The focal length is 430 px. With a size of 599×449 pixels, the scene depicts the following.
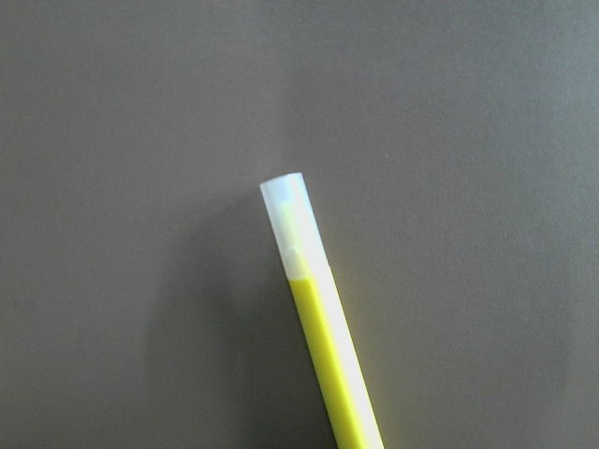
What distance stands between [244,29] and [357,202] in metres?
0.076

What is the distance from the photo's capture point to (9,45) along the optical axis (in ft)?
0.514

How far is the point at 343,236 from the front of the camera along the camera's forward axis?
0.160m

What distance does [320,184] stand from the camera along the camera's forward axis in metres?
0.159

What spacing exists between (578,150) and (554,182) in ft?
0.050

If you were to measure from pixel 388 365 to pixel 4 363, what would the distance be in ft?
0.467

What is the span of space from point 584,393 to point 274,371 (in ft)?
0.383

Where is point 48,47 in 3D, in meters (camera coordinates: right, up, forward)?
(-0.092, 0.064, 0.157)

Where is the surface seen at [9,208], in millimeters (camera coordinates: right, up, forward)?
(-107, 5, 158)

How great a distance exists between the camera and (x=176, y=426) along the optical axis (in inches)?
6.33

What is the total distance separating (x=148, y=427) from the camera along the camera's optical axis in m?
0.161

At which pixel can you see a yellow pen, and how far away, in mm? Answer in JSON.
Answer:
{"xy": [327, 346], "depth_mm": 147}

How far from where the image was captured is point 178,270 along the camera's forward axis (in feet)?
0.524

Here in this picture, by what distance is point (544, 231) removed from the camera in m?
0.161

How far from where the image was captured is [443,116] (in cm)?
16.0
